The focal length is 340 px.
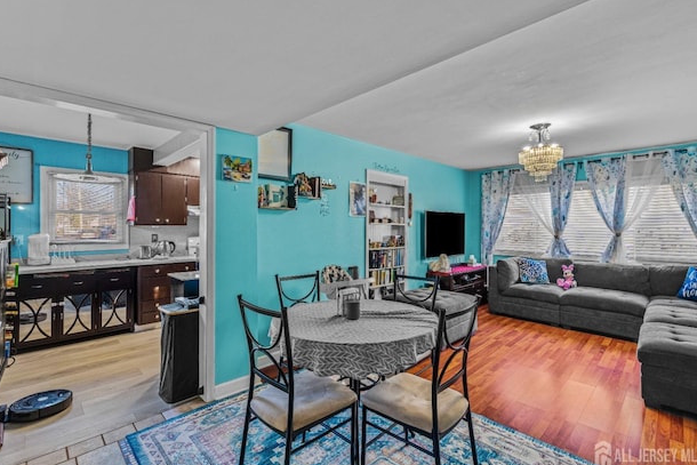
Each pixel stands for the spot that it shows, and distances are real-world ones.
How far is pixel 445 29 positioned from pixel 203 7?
0.98 metres

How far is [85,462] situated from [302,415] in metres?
1.41

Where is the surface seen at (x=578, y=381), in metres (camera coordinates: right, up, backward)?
(2.03, -1.31, -2.98)

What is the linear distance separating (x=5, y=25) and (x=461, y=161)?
539 cm

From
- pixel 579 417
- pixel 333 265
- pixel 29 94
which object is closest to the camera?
pixel 29 94

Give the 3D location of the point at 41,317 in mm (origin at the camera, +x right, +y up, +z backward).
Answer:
(-3313, -913, -3679)

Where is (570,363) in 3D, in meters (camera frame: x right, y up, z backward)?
(2.21, -1.30, -3.36)

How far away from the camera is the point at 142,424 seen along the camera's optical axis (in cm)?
234

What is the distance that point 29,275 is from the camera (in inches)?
142

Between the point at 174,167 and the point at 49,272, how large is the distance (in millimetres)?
1999

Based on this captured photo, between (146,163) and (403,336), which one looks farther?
(146,163)

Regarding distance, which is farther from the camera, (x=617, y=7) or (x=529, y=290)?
(x=529, y=290)

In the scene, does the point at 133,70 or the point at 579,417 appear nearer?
the point at 133,70

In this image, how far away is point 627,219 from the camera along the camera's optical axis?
191 inches

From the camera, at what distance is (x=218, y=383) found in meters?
2.73

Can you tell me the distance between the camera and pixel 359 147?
14.4ft

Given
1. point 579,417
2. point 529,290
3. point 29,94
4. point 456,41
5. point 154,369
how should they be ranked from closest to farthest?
point 456,41 < point 29,94 < point 579,417 < point 154,369 < point 529,290

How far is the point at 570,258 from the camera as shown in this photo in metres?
5.33

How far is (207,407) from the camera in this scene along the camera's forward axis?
8.42ft

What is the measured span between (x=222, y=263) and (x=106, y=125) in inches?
94.8

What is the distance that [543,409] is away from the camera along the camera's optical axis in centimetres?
252

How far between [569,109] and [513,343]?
257 centimetres

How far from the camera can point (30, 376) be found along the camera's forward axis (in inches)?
120
